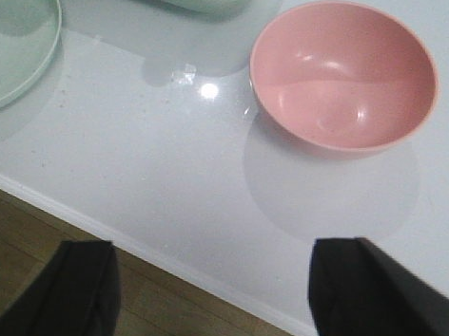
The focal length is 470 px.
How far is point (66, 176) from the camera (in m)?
0.362
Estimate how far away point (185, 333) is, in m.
1.032
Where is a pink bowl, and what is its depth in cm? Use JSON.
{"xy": [344, 78], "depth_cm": 38.6}
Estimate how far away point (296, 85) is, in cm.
37.7
